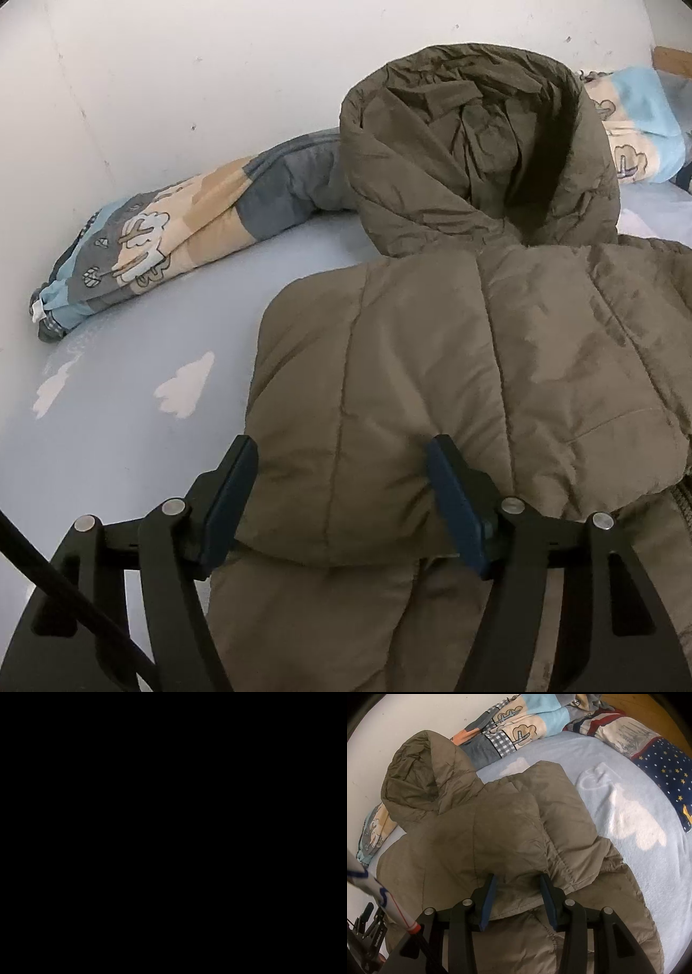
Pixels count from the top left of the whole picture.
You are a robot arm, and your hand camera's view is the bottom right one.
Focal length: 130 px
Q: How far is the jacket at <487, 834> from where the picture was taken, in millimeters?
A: The camera sees the jacket at <487, 834> at a depth of 127 mm.
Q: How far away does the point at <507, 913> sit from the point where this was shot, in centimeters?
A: From the viewpoint of this photo, the point at <507, 913> is 10.8 cm away.
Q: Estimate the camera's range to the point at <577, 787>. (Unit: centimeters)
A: Along the camera's viewing axis, the point at <577, 787> is 21.2 cm out.
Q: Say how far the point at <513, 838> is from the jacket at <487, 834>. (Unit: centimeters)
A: Going straight from the point at <513, 838> to the jacket at <487, 834> covers 2.8 cm.
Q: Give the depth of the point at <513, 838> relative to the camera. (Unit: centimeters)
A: In camera coordinates, the point at <513, 838> has a depth of 11.8 cm.
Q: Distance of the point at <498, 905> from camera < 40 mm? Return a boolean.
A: false
